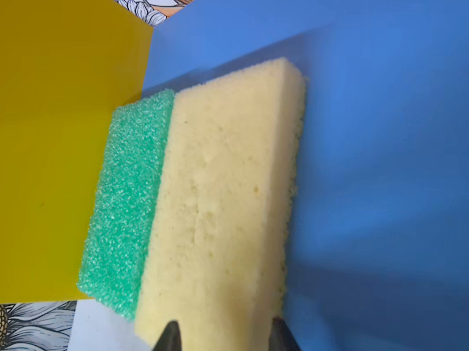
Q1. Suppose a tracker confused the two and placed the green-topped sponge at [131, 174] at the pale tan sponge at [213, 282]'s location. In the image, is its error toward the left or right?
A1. right

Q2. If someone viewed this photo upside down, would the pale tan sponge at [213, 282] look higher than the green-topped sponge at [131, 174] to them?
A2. yes

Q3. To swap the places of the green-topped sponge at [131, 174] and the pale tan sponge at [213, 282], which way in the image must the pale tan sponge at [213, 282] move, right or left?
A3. left

